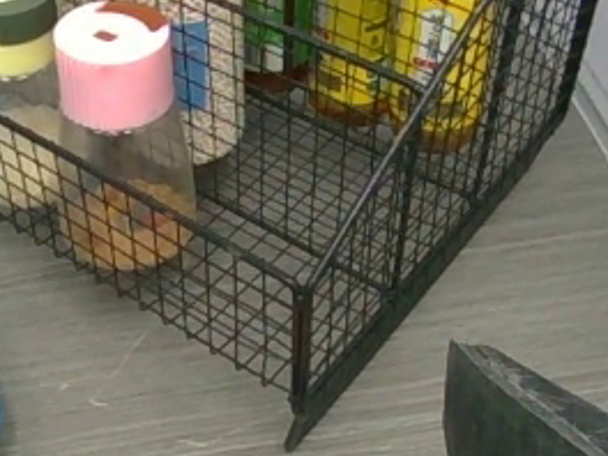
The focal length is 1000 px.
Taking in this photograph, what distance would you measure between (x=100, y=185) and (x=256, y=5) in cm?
13.2

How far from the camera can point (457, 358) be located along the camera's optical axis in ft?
0.48

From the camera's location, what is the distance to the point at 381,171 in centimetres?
34.8

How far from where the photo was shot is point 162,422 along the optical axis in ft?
1.42

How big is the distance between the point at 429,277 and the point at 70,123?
0.19 metres

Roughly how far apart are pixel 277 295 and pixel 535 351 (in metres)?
0.12

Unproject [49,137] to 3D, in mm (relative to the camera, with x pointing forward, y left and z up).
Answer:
(434, 114, 41)

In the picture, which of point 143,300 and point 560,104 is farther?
point 560,104

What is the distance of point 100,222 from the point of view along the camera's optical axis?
428 millimetres

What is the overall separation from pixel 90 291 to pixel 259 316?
8.5 centimetres

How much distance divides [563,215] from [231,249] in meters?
0.24

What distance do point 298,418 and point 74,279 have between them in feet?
0.48

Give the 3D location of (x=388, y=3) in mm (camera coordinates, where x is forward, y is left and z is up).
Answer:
(458, -36, 101)

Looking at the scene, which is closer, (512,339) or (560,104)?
(512,339)

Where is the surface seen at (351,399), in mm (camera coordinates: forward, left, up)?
(446, -19, -76)

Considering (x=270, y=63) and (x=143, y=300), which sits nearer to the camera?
(x=143, y=300)

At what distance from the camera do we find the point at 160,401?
1.446ft

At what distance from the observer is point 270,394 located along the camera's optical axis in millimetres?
445

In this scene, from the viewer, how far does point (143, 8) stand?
402 mm

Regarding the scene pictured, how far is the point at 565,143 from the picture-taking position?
567mm

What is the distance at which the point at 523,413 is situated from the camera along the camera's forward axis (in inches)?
4.64
